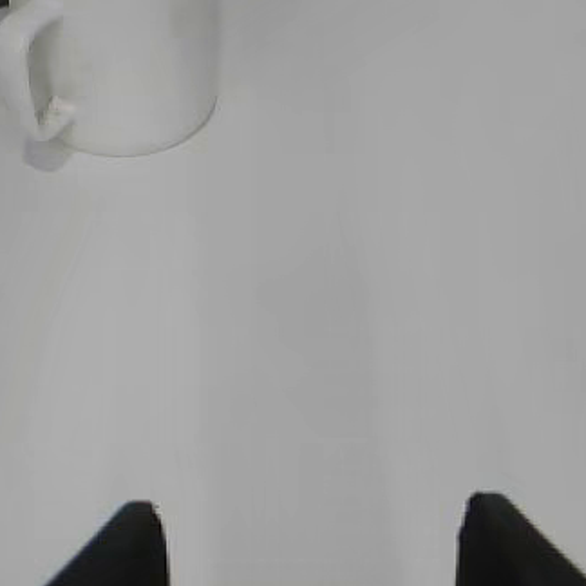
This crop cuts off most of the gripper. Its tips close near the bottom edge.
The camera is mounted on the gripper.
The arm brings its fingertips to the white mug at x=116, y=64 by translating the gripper 8.0 centimeters to the left, 3.9 centimeters up and 30.3 centimeters forward.
